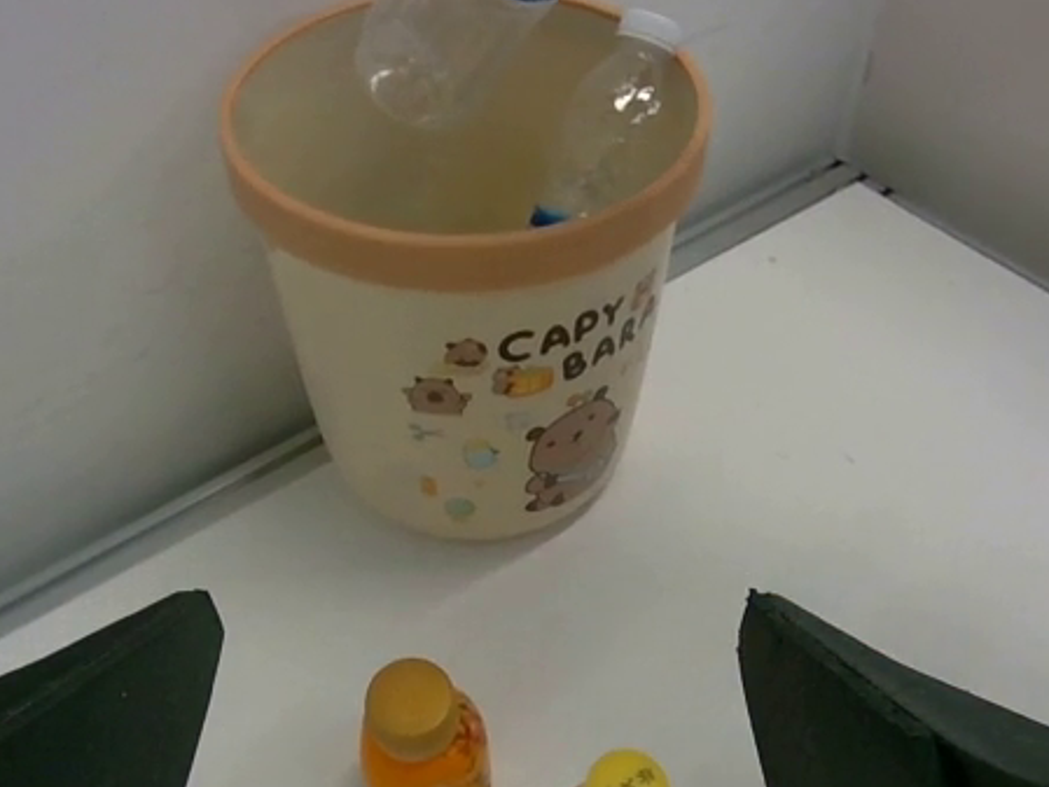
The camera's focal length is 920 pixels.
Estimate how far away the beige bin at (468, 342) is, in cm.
45.1
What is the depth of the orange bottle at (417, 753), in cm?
42.6
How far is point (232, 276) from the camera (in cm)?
56.8
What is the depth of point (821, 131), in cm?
87.8
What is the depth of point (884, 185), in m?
0.870
